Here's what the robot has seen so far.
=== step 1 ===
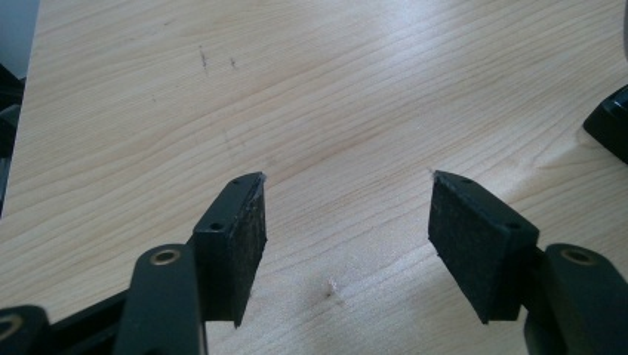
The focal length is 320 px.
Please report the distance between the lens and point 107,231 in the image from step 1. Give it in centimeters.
roughly 17.8 centimeters

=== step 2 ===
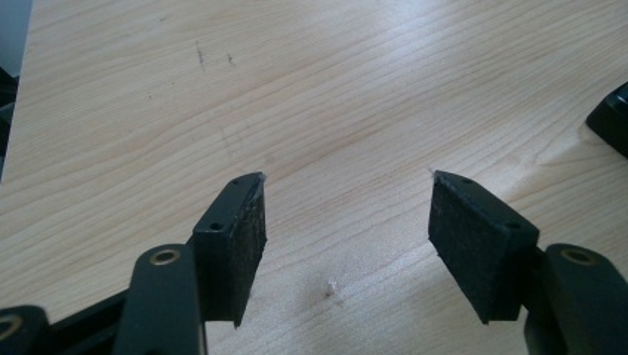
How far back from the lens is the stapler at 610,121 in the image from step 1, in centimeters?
roughly 15.1 centimeters

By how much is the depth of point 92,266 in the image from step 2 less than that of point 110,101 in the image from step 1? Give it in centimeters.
7.5 centimeters

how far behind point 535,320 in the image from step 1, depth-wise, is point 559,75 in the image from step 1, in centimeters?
roughly 12.0 centimeters

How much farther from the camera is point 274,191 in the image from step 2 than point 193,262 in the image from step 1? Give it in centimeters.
10.6 centimeters

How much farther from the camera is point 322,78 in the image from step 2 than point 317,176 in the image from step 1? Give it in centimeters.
3.5 centimeters

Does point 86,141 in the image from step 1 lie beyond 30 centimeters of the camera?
nope

